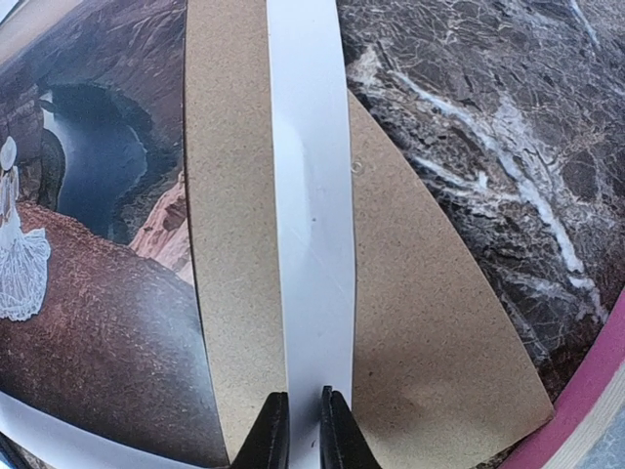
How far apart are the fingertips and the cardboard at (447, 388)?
1.8 in.
